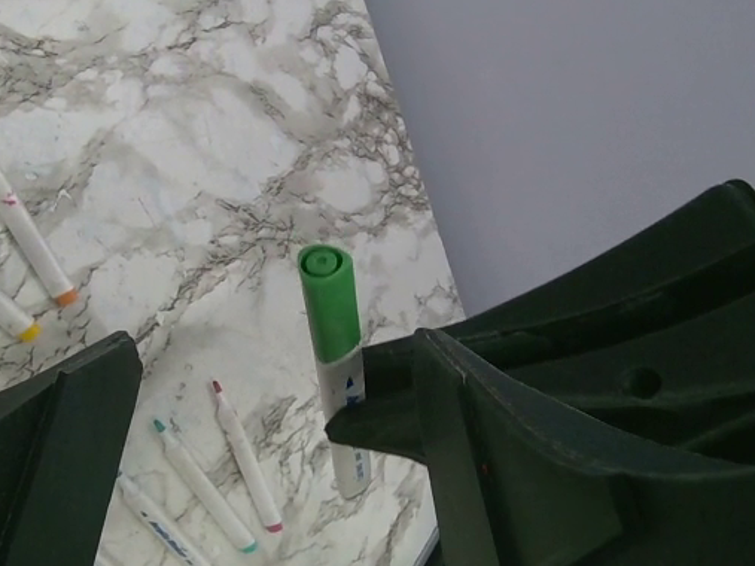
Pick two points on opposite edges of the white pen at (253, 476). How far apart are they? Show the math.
Physical size ≈ 11.2 cm
Edges: (213, 382), (277, 532)
Apparent size = √((277 - 213)² + (532 - 382)²) = 163 px
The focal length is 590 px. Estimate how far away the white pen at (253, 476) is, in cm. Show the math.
Depth = focal length × physical size / apparent size = 590 × 11.2 / 163 = 40.5 cm
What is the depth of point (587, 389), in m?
0.147
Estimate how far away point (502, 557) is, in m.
0.087
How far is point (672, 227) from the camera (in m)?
0.158
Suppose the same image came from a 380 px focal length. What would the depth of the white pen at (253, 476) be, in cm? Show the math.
Depth = focal length × physical size / apparent size = 380 × 11.2 / 163 = 26.1 cm
